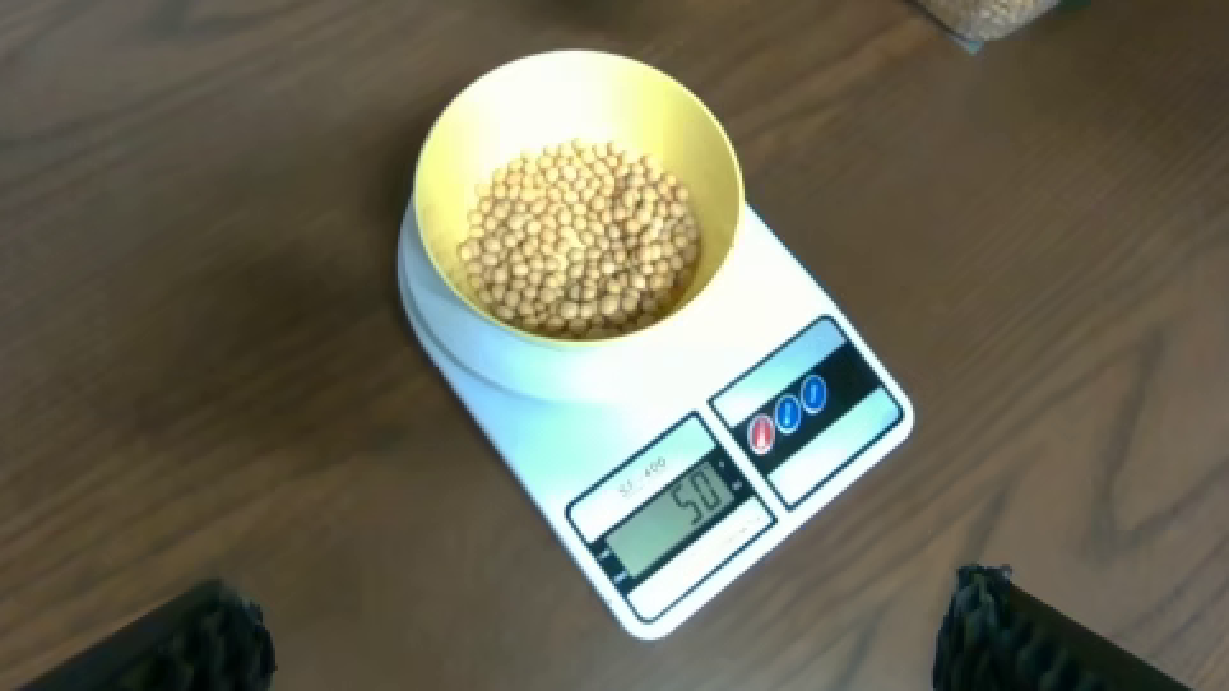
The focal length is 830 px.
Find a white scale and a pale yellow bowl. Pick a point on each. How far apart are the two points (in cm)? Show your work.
White scale: at (684, 437), depth ≈ 33.7 cm
Pale yellow bowl: at (564, 95), depth ≈ 33.3 cm
Gap across the image ≈ 14.6 cm
Depth gap = 33.7 − 33.3 = 0.4 cm
Total distance = √(gap across the image² + depth gap²) = √(14.6² + 0.4²) = 14.6 cm
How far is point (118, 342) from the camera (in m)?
0.36
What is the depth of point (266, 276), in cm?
37.2
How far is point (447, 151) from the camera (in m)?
0.31
